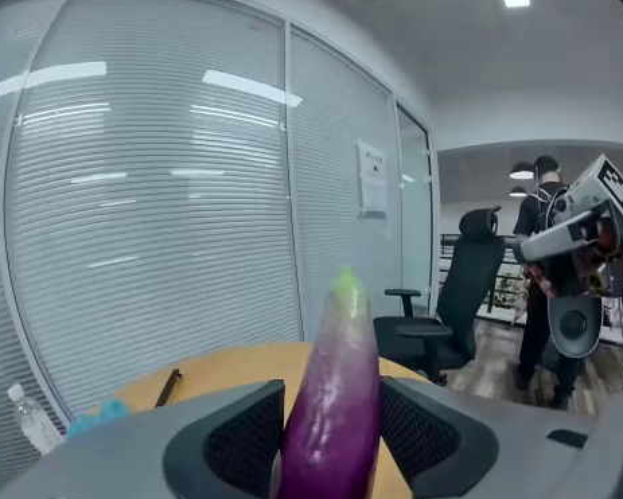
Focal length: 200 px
[request] I'm trying to figure out if the surface at (487, 388) or the eggplant at pixel (337, 416) is closer to the camera. Which?
[reply] The eggplant at pixel (337, 416).
[request] Going by depth from the camera, is the surface at (460, 188) the nearer one relative to the surface at (295, 96)? True or false?
[reply] False.
[request] Would you say the surface at (308, 191) sits under 45 centimeters away from the camera? True or false?
[reply] False.
[request] What is the range offset of the surface at (319, 166) behind the surface at (260, 194) in cm?
[reply] 19.6 centimeters.
